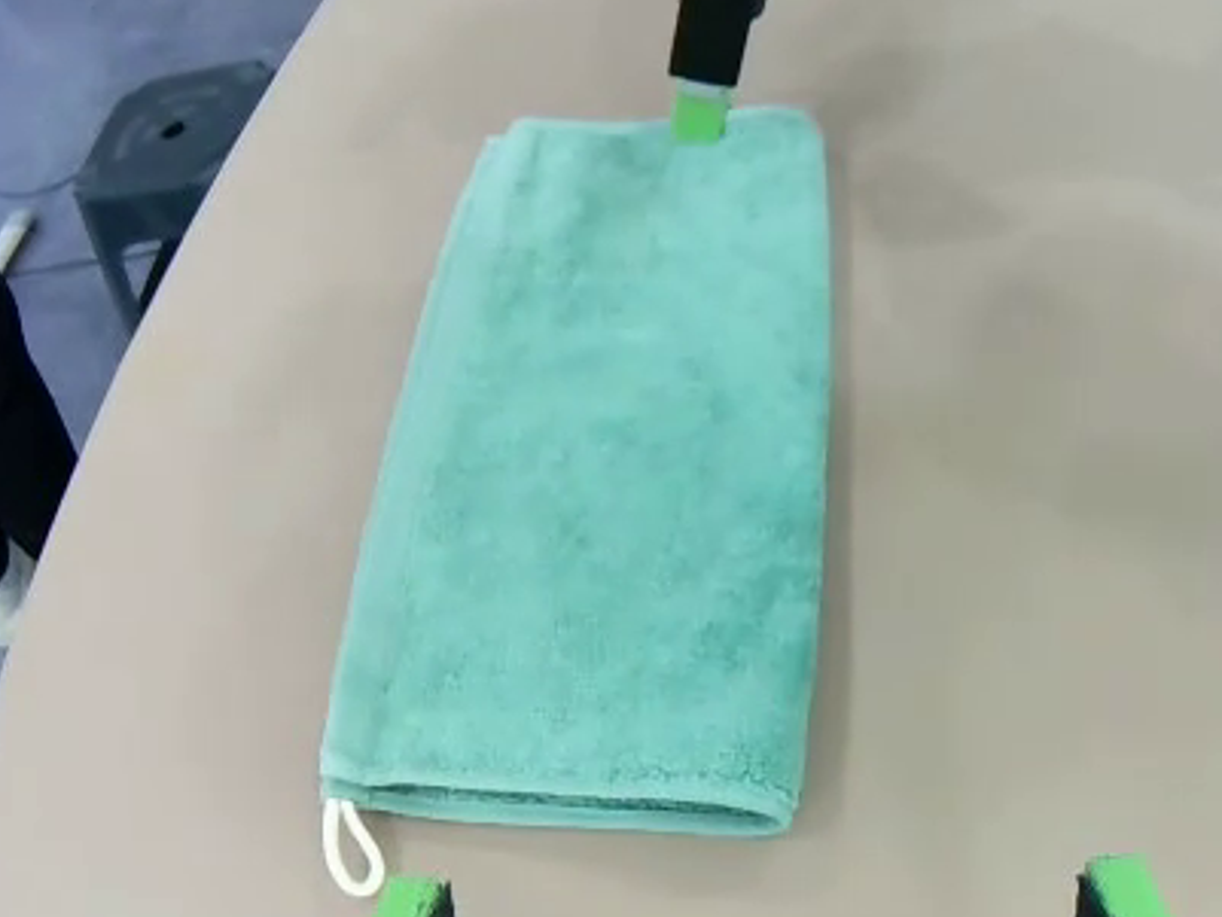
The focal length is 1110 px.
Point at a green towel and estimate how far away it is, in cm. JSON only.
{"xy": [589, 601], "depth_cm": 39.8}
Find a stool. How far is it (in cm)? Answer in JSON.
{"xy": [163, 144], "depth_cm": 123.5}
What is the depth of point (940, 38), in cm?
56.3
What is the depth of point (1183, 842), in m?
0.360
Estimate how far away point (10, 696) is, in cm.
38.1
